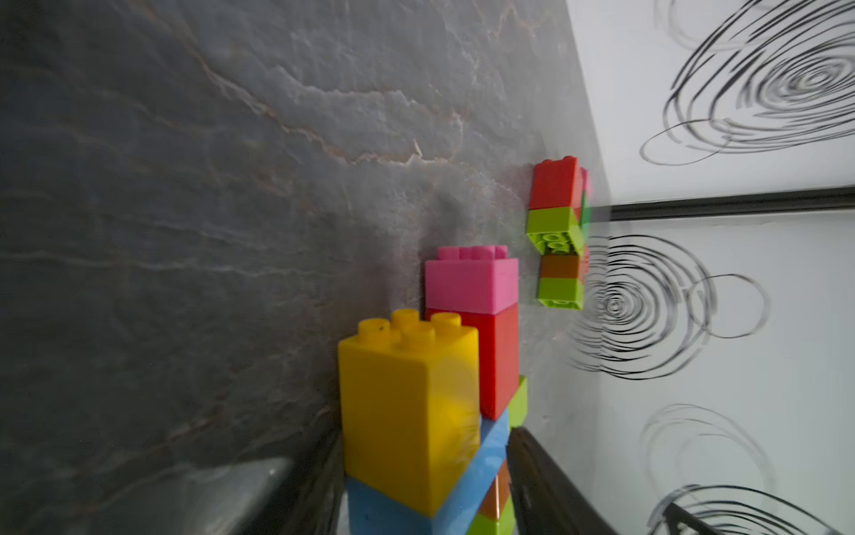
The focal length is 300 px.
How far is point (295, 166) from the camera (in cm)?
8.3
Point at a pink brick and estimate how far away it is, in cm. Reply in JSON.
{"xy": [473, 277], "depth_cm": 11.4}
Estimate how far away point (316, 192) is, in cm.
8.8
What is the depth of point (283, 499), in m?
0.064
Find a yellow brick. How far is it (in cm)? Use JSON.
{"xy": [408, 364], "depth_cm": 7.5}
